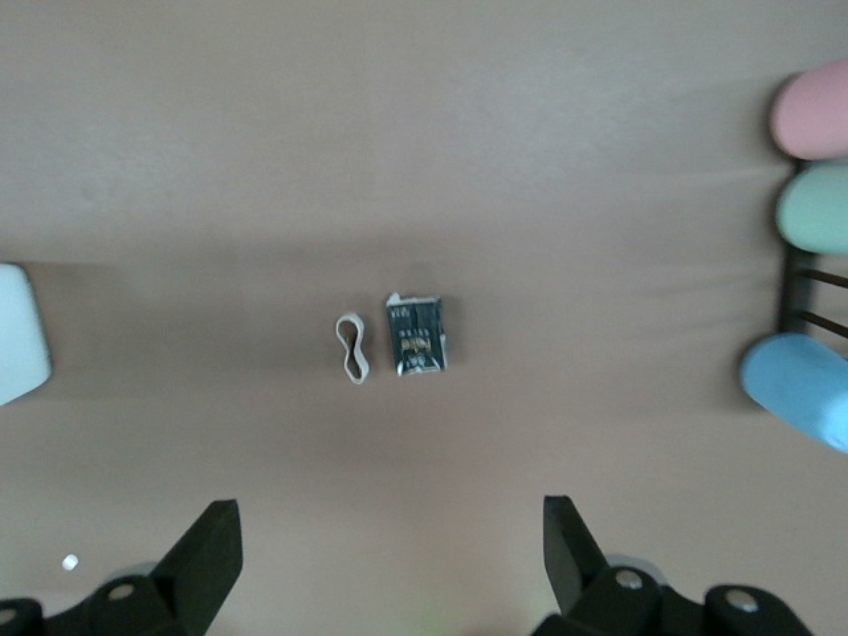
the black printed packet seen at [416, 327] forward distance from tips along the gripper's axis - 33.5 cm
